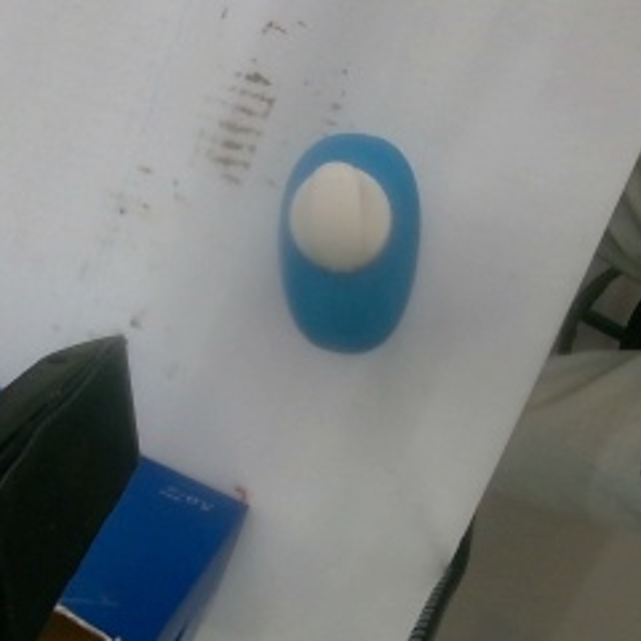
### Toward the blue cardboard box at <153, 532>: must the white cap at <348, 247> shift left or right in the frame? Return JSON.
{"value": "left"}

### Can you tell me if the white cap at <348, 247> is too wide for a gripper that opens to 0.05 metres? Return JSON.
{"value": false}

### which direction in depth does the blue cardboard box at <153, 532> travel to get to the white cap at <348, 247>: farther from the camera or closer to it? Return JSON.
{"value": "closer"}

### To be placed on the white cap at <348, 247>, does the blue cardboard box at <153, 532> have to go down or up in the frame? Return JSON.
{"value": "up"}

